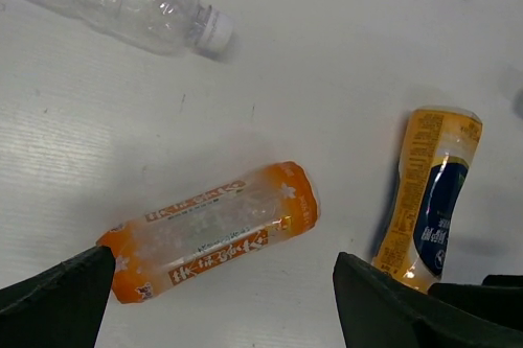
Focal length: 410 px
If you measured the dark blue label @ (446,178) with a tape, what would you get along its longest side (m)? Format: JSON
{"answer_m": 0.092}
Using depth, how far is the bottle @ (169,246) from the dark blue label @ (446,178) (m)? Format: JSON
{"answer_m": 0.247}
